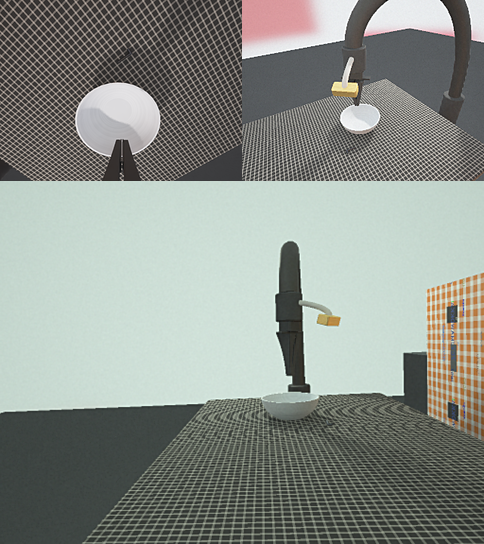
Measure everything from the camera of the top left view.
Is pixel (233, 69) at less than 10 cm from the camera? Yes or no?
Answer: No
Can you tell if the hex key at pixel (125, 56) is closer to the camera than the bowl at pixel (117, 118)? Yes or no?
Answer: Yes
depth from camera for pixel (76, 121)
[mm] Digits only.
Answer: 204
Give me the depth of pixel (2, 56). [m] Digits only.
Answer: 0.221
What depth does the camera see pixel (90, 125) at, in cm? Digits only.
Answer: 24.1
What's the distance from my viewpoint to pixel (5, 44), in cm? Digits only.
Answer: 21.5
